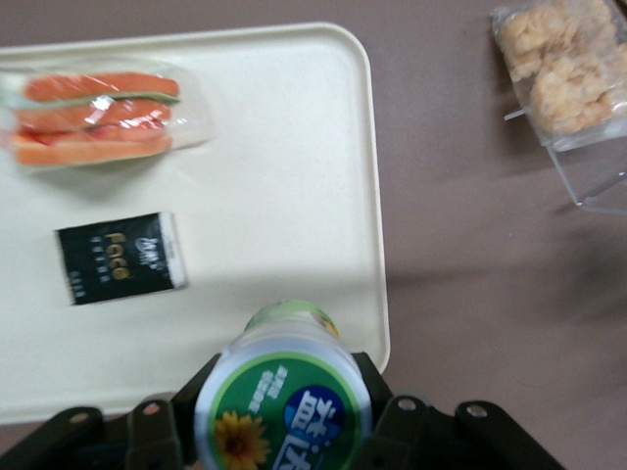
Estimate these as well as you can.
point <292, 172> depth estimate: 27.6 cm
range the green gum @ <282, 401> to point <116, 296>: 19.0 cm
farther target (the green gum @ <282, 401>, point <600, 415>): Point <600, 415>
point <288, 86> distance to camera: 27.0 cm
point <116, 296> depth estimate: 25.6 cm
depth of point <207, 109>: 27.1 cm
